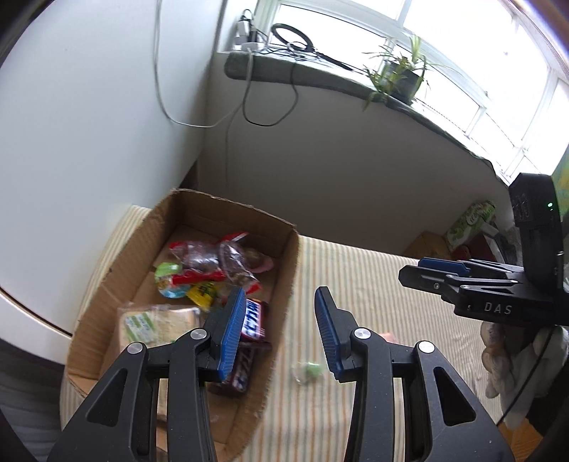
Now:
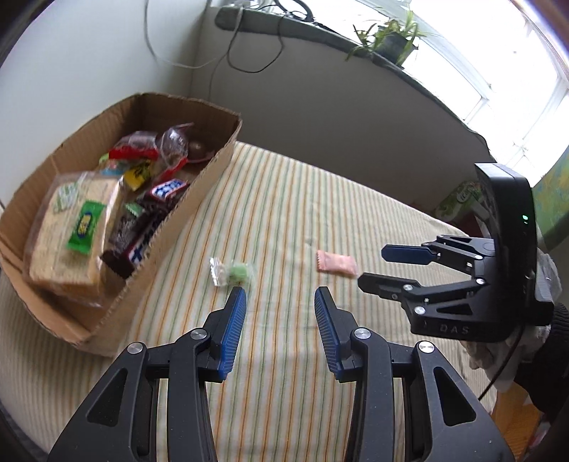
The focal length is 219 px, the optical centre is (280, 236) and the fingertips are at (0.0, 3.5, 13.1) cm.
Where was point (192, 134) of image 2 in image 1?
[245, 241]
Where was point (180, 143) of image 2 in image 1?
[242, 261]
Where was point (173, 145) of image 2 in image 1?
[237, 265]
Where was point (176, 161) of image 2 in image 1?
[243, 282]
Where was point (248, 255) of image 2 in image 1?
[317, 354]
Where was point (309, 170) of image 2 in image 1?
[350, 254]
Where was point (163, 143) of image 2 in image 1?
[225, 263]
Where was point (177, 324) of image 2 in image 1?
[274, 416]
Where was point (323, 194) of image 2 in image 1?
[364, 277]
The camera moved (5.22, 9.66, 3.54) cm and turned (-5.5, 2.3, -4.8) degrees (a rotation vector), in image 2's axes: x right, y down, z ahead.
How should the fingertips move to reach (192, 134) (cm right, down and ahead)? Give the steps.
Same point in image 1: (245, 241)
Lens distortion: too large to triangulate
Depth ~ 23.7 cm
Right of the camera ~ -10.9 cm
Down from the camera ~ -12.9 cm
Offset = (right, down, depth) - fingertips = (-10.9, -12.9, 23.7) - (0.0, 3.5, 13.1) = (-10.9, -16.4, 10.6) cm
Would the fingertips close on that exact spot? no
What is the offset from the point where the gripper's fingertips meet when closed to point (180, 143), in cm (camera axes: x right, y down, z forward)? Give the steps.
Same point in image 1: (242, 261)
Lens distortion: too large to triangulate
Depth ~ 19.2 cm
Right of the camera ~ -10.2 cm
Down from the camera ~ -9.5 cm
Offset = (right, down, depth) - fingertips = (-10.2, -9.5, 19.2) - (0.0, 3.5, 13.1) = (-10.2, -13.0, 6.1) cm
Would the fingertips close on that exact spot? no
